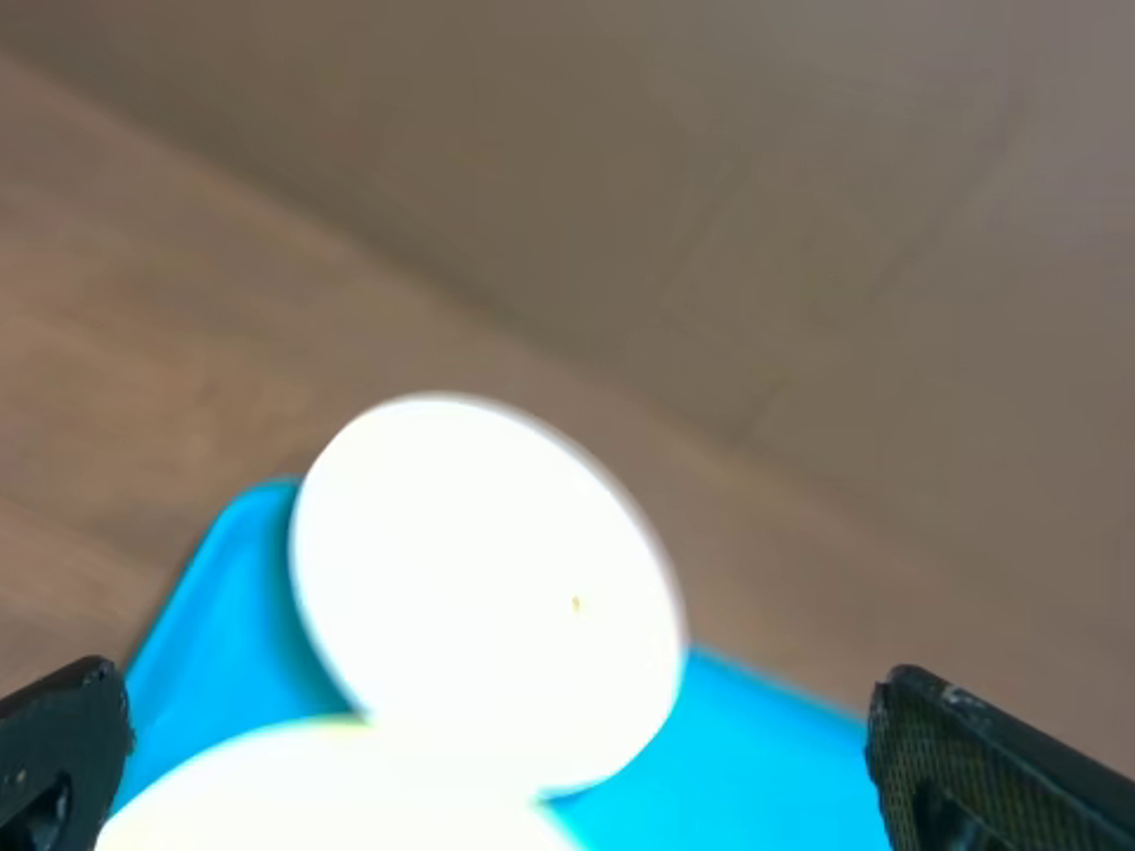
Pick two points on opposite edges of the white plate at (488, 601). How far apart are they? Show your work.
True size ≈ 18.5 cm
Edge pixels: (303, 489), (675, 689)
Size in pixels = √((675 − 303)² + (689 − 489)²) = 422 px
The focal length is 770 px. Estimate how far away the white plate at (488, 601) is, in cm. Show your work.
Distance = focal length × true size ÷ size in pixels = 770 × 18.5 ÷ 422 = 33.8 cm
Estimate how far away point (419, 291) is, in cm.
57.7
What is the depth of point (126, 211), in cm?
45.9
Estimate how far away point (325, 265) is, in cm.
53.6
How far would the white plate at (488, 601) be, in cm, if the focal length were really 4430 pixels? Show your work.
Distance = focal length × true size ÷ size in pixels = 4430 × 18.5 ÷ 422 = 194.2 cm
